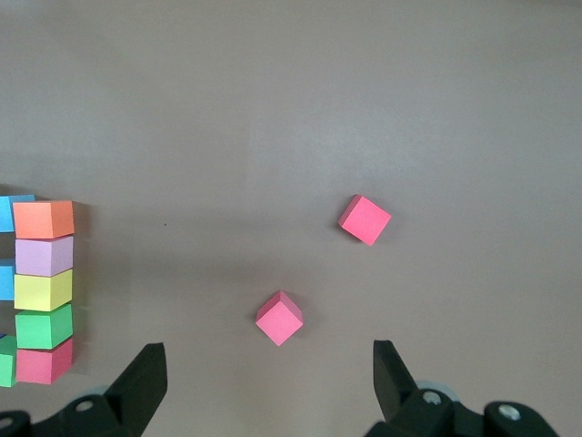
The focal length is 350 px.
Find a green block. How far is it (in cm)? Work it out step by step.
Location: (41, 330)
Endpoints: (42, 312), (47, 349)
Apparent size = sqrt((47 - 42)**2 + (349 - 312)**2) = 37 px
Physical size ~ 6.6 cm
Depth = focal length * physical size / apparent size = 350 * 6.6 / 37 = 62.4 cm
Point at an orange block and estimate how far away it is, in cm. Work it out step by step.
Location: (39, 220)
Endpoints: (42, 202), (45, 238)
Apparent size = sqrt((45 - 42)**2 + (238 - 202)**2) = 36 px
Physical size ~ 6.1 cm
Depth = focal length * physical size / apparent size = 350 * 6.1 / 36 = 59.3 cm
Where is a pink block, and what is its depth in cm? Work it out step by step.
Location: (279, 318)
Endpoints: (265, 303), (294, 332)
Apparent size = sqrt((294 - 265)**2 + (332 - 303)**2) = 41 px
Physical size ~ 7.0 cm
Depth = focal length * physical size / apparent size = 350 * 7.0 / 41 = 59.8 cm
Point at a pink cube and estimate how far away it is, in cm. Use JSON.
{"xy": [37, 366], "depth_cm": 61.2}
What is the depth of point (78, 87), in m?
0.615
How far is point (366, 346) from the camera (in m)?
0.670
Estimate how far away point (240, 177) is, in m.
0.633
